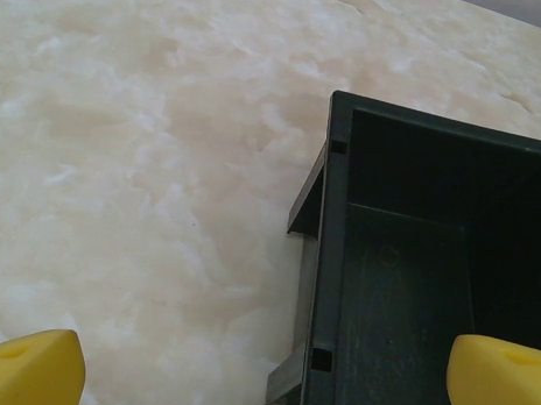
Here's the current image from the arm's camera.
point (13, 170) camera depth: 9.8 in
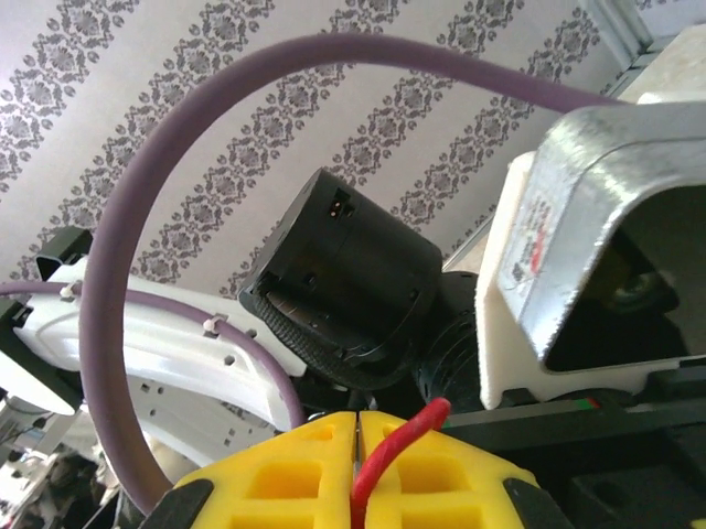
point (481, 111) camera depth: 27.8 in
